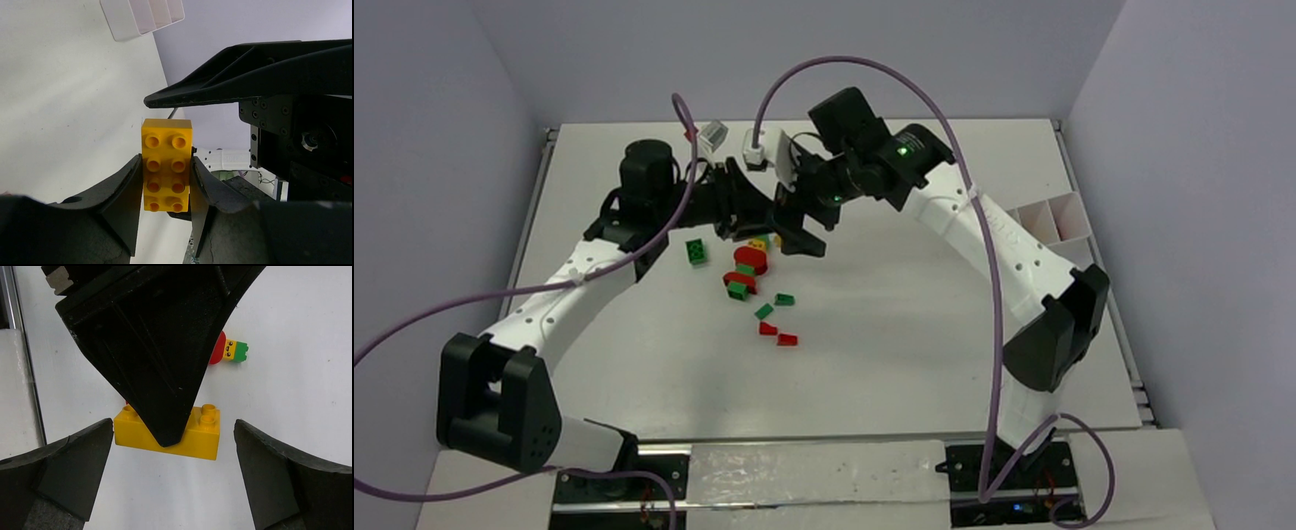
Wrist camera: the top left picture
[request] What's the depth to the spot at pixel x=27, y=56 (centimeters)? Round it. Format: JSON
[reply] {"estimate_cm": 32}
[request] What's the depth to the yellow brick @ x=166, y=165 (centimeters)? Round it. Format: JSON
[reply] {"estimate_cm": 14}
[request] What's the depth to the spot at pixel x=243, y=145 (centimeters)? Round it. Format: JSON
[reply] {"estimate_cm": 87}
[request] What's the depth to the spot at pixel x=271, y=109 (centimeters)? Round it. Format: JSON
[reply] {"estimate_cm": 15}
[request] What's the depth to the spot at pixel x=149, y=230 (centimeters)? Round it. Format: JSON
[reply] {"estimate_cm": 64}
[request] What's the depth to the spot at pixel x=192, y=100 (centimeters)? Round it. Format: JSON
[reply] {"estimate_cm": 12}
